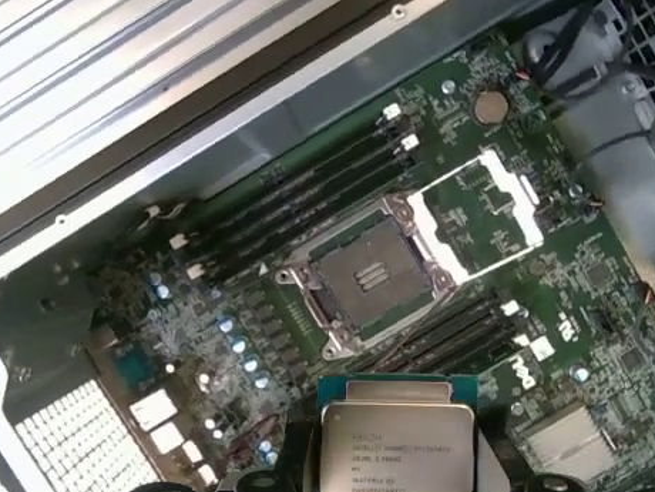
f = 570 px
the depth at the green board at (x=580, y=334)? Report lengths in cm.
roughly 34.6 cm
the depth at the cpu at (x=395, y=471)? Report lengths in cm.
roughly 15.3 cm
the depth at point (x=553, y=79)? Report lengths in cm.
roughly 35.7 cm
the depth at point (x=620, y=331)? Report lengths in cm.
roughly 34.5 cm
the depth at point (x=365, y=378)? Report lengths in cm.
roughly 15.8 cm
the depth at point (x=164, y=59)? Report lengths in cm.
roughly 36.9 cm
